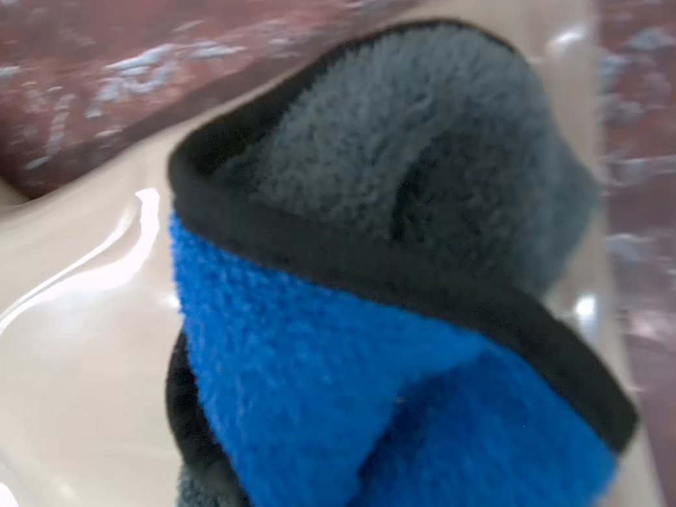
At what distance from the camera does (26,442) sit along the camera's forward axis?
5.90 inches

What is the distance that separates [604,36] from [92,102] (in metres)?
0.166

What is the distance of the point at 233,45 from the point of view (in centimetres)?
13.8

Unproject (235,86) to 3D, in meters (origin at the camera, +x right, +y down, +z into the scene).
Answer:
(-0.034, -0.052, 0.141)

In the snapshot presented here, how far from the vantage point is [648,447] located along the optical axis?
13.8cm

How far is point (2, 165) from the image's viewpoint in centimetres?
17.5

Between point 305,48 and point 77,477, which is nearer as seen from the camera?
point 305,48

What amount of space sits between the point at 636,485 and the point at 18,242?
0.673 feet

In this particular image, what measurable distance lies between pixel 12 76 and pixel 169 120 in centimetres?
7.6

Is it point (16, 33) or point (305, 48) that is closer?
point (305, 48)

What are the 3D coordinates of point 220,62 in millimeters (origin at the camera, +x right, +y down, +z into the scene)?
(-40, -60, 140)

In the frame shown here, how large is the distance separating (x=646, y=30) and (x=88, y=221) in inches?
6.65

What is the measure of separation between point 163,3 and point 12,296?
0.106 m

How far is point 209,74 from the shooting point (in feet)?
0.467

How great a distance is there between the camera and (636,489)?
140 mm

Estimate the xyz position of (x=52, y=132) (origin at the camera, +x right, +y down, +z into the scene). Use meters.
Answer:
(-0.115, -0.045, 0.164)

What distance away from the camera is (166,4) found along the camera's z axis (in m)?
0.140

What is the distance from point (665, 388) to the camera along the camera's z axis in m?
0.133

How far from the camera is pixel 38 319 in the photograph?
0.145 metres
